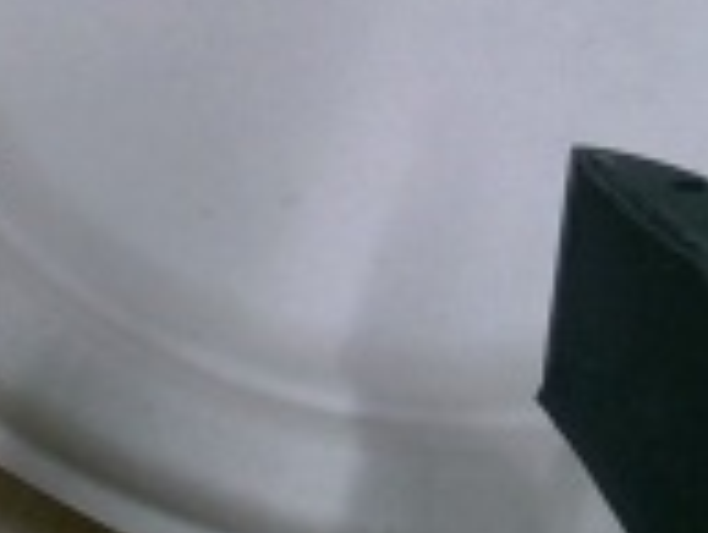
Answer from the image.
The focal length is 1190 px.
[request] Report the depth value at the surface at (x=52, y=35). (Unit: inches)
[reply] 5.9
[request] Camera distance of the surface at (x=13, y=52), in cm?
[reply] 14.8
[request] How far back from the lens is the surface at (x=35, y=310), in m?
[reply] 0.129
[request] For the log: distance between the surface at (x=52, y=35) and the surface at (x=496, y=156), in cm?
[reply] 5.9
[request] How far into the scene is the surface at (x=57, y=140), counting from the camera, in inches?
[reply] 5.7
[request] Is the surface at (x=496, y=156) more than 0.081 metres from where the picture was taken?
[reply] Yes.
